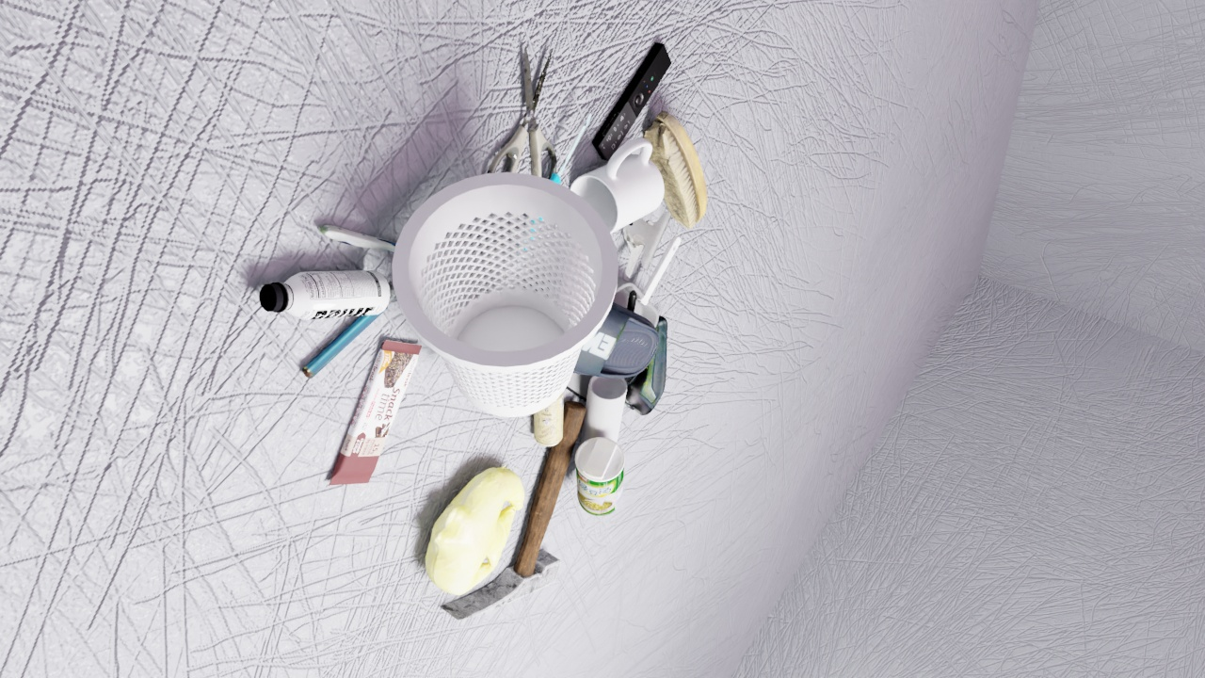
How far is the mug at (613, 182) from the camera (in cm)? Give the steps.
Edge pixels: (576, 194), (649, 141)
True size across the line of sight ≈ 10.5 cm
Size in the image = sqrt((649 - 576)^2 + (194 - 141)^2) = 90 px
Focal length ≈ 860 px
Distance from the camera = focal length * true size / size in the image = 860 * 10.5 / 90 = 100.3 cm
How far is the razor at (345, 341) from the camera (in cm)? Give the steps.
Edge pixels: (307, 377), (377, 313)
True size across the line of sight ≈ 8.9 cm
Size in the image = sqrt((377 - 307)^2 + (377 - 313)^2) = 95 px
Distance from the camera = focal length * true size / size in the image = 860 * 8.9 / 95 = 80.6 cm
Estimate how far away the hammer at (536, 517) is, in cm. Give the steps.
Edge pixels: (584, 408), (456, 619)
True size across the line of sight ≈ 33.6 cm
Size in the image = sqrt((584 - 456)^2 + (619 - 408)^2) = 247 px
Distance from the camera = focal length * true size / size in the image = 860 * 33.6 / 247 = 117.0 cm
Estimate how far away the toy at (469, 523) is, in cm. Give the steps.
Edge pixels: (502, 466), (446, 594)
True size across the line of sight ≈ 17.1 cm
Size in the image = sqrt((502 - 446)^2 + (594 - 466)^2) = 140 px
Distance from the camera = focal length * true size / size in the image = 860 * 17.1 / 140 = 105.0 cm
